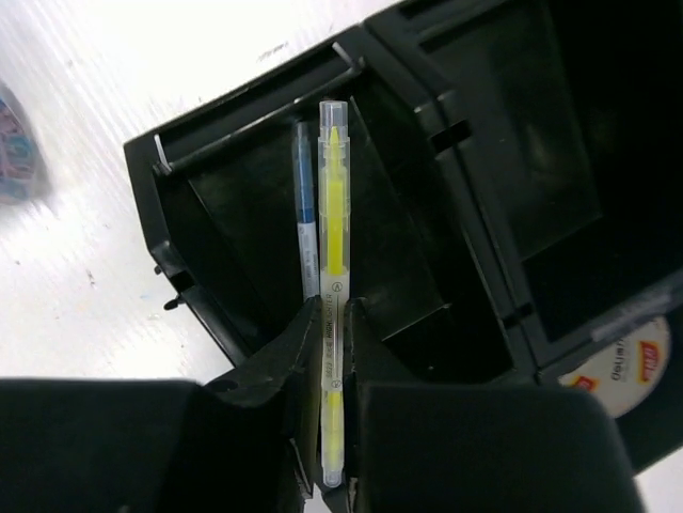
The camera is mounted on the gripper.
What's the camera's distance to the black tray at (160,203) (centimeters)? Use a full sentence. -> From the viewpoint of this photo, the black tray at (160,203) is 16.1cm away.
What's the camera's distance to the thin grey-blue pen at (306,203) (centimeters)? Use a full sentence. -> From the viewpoint of this photo, the thin grey-blue pen at (306,203) is 22.5cm away.
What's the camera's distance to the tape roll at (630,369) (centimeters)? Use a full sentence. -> From the viewpoint of this photo, the tape roll at (630,369) is 28.2cm away.
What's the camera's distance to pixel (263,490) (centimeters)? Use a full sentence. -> From the viewpoint of this photo, pixel (263,490) is 7.1cm away.
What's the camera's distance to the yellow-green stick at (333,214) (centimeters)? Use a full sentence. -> From the viewpoint of this photo, the yellow-green stick at (333,214) is 13.7cm away.
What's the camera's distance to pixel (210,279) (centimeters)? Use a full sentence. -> From the viewpoint of this photo, pixel (210,279) is 17.4cm away.
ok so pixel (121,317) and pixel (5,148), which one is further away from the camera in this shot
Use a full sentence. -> Measured from the camera, the farther of pixel (121,317) and pixel (5,148) is pixel (121,317).
